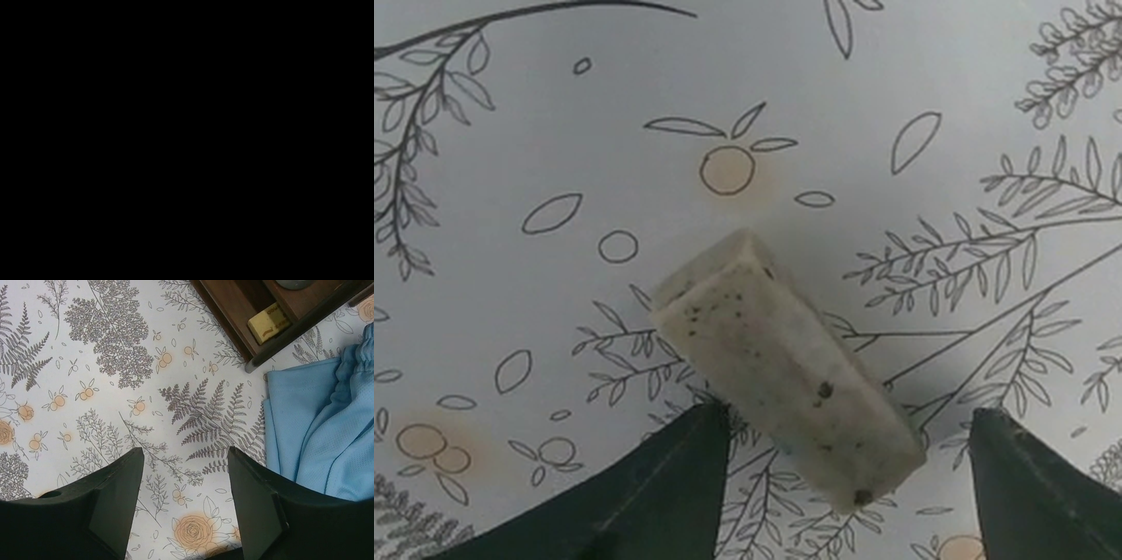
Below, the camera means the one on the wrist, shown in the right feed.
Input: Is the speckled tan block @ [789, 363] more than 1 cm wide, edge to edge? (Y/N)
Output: Y
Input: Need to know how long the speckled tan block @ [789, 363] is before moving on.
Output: 5.4 cm
